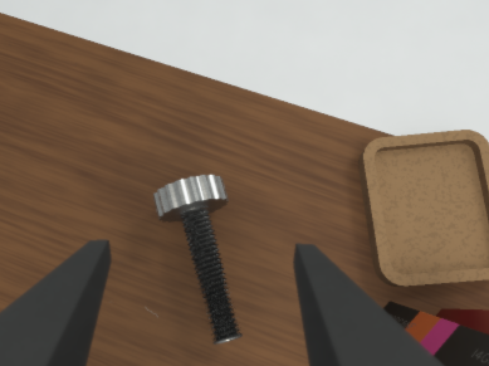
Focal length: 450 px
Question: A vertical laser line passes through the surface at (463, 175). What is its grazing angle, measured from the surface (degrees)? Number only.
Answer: 90

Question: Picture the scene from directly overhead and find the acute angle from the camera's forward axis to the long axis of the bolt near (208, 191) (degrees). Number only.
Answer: 14

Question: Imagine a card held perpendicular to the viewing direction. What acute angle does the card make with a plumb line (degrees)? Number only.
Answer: 75

